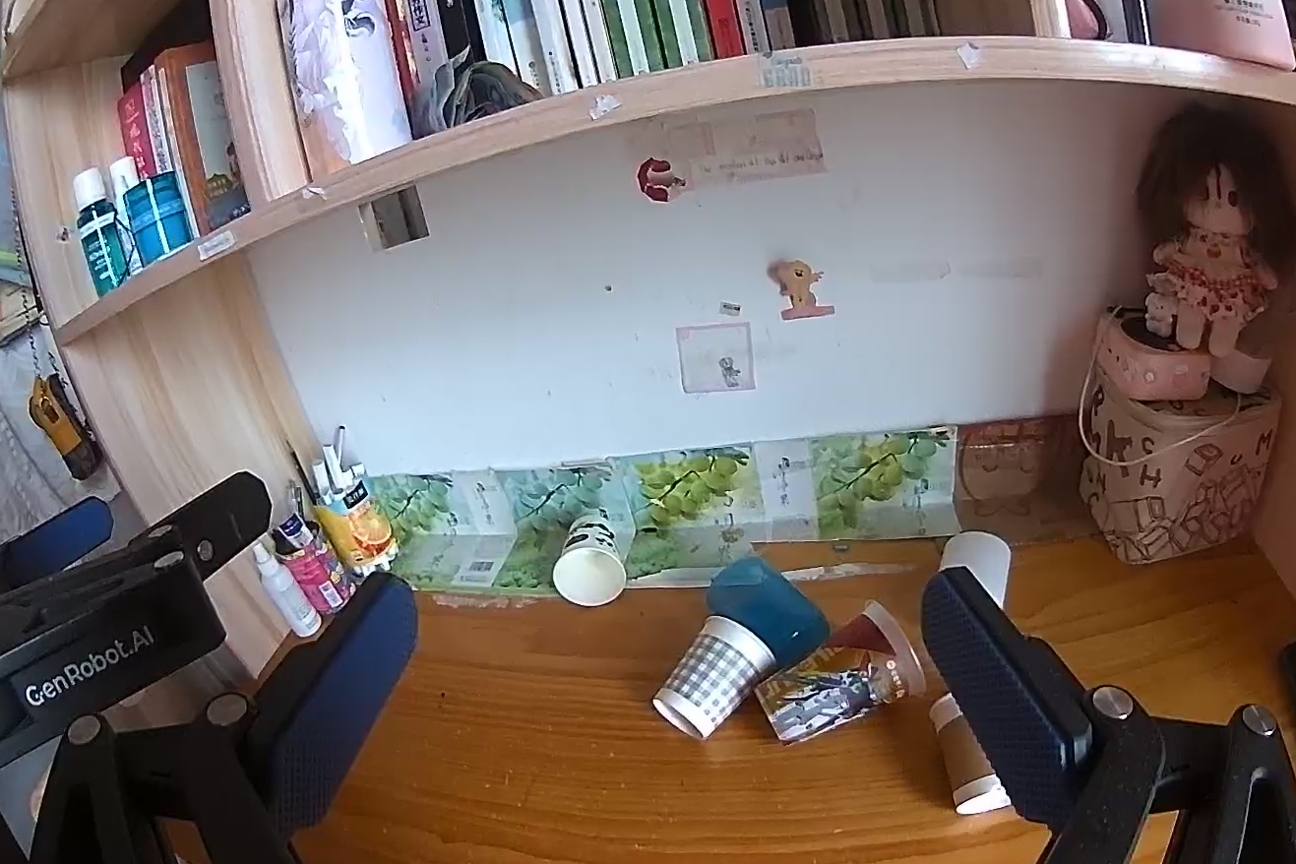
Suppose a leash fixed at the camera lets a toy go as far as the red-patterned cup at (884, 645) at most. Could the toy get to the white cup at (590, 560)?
no
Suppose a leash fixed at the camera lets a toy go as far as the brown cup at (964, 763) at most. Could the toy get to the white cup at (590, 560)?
no
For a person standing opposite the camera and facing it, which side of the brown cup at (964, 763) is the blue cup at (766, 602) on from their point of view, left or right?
right
